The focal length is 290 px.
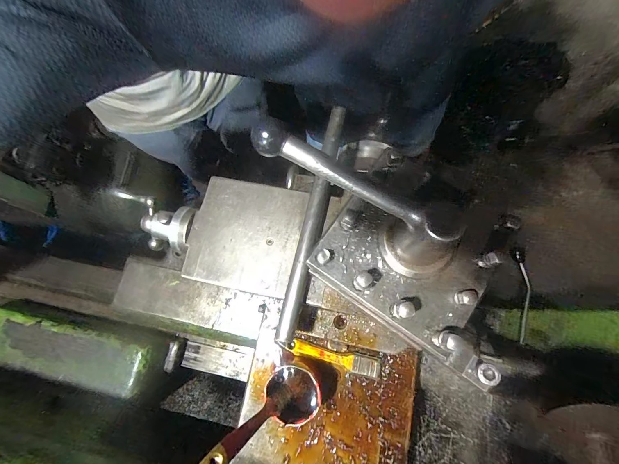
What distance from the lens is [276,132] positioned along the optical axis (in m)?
0.179

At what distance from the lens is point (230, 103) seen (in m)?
0.607

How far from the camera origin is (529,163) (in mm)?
1368

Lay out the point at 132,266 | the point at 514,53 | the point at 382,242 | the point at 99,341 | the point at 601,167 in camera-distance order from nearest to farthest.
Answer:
the point at 382,242 < the point at 99,341 < the point at 132,266 < the point at 514,53 < the point at 601,167

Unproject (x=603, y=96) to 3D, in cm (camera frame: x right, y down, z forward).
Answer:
(115.5, -53.5, 112.8)

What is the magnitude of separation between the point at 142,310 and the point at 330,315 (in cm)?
30.3

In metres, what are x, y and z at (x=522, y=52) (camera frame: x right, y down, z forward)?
(0.764, -0.646, 1.030)

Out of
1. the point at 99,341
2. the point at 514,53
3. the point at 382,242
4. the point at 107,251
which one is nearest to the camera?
the point at 382,242

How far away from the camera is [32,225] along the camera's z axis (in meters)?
0.719

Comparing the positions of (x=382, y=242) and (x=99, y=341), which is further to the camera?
(x=99, y=341)

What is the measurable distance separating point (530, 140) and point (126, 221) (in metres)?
1.739

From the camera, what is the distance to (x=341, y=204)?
36.8 cm

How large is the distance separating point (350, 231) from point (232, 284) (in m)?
0.174

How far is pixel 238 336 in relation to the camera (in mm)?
443

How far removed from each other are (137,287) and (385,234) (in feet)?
1.387

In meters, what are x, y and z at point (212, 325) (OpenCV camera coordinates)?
(-0.149, 0.144, 0.444)

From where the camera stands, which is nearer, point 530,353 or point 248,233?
point 248,233

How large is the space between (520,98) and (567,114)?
0.296 meters

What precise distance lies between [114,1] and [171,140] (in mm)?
486

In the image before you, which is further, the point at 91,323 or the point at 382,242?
the point at 91,323

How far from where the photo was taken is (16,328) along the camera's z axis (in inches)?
16.70

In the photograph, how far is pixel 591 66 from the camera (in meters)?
1.048

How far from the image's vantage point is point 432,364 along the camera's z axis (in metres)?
0.413
